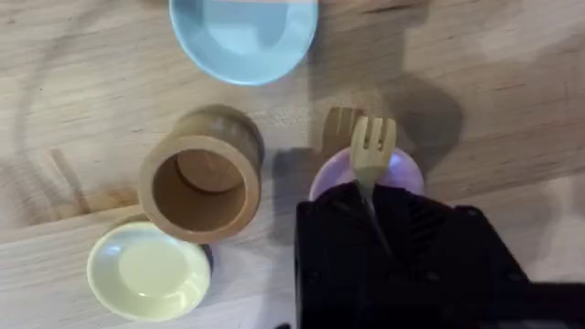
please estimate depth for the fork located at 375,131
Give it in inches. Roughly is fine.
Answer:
Maybe 7 in.
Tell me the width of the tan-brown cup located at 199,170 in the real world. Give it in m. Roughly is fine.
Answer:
Close to 0.06 m.
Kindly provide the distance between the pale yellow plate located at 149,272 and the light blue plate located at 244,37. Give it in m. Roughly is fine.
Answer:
My estimate is 0.17 m.
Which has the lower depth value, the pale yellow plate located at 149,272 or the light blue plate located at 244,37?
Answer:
The closer one is the light blue plate.
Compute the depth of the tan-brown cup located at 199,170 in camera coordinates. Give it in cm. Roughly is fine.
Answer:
It's roughly 21 cm from the lens.
